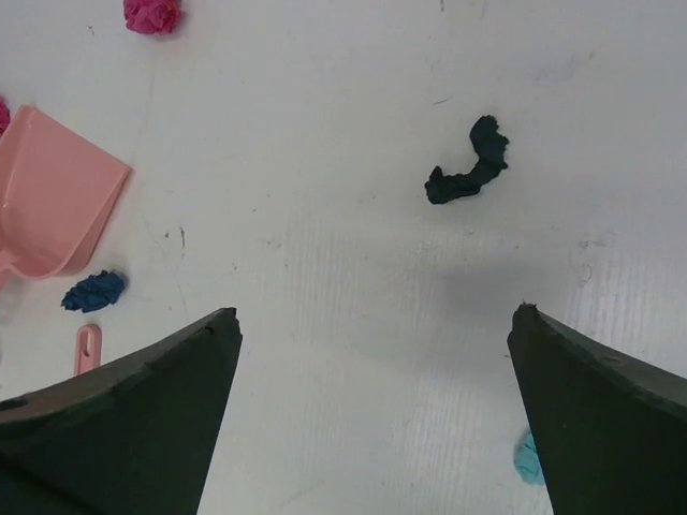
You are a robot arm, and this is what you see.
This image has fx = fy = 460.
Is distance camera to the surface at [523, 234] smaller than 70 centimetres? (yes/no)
Yes.

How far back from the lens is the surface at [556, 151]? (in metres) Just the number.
0.281

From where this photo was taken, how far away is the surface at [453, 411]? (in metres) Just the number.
0.304

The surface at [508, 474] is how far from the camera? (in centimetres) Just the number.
29.0

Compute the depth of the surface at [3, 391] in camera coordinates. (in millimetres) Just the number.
469

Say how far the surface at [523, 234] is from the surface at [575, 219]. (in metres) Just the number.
0.033

